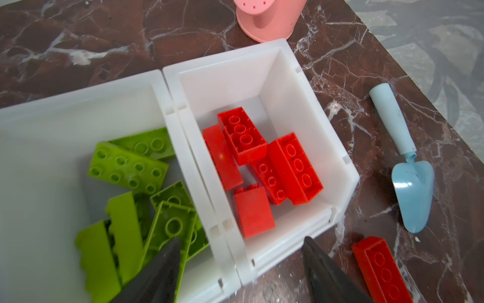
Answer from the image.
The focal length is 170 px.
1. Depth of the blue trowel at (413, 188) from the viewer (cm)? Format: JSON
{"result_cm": 21.8}
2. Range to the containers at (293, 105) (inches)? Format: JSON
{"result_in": 6.9}
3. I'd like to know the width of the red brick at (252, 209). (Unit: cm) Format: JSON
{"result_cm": 3.2}
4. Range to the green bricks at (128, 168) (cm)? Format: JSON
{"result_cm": 16.1}
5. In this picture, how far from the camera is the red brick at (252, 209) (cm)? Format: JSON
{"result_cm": 16.4}
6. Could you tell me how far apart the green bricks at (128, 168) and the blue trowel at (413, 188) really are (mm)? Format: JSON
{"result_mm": 336}
